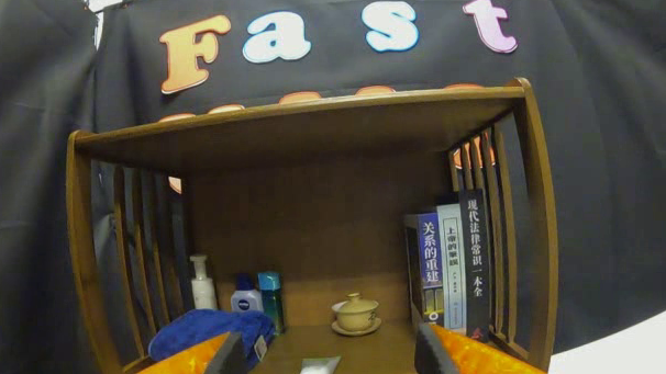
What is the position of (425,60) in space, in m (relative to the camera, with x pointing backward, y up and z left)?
(-1.032, 0.450, -0.289)

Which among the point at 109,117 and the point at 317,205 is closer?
the point at 317,205

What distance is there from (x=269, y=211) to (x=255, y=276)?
0.17 meters

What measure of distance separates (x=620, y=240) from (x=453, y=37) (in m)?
1.00

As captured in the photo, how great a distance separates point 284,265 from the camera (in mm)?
749

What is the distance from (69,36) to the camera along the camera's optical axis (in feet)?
3.07

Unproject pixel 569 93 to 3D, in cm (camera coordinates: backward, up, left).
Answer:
(-101.3, 37.2, -81.9)

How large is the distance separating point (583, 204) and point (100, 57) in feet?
5.91

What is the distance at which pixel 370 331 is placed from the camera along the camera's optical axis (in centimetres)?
69.7

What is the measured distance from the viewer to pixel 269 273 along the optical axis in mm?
723

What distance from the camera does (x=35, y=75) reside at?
78.0 centimetres

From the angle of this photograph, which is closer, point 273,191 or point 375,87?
point 273,191

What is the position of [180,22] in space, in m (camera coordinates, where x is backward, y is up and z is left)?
(-1.102, 0.692, 0.551)

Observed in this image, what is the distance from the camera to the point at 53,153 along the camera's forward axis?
0.86 meters

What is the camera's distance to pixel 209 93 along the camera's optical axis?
1.06 m

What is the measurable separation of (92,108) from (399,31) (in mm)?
1117

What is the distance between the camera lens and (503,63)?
102.7 centimetres

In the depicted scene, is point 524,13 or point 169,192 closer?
point 169,192

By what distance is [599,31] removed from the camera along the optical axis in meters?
0.97

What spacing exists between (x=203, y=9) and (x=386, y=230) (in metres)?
1.09

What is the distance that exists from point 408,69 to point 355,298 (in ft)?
2.52
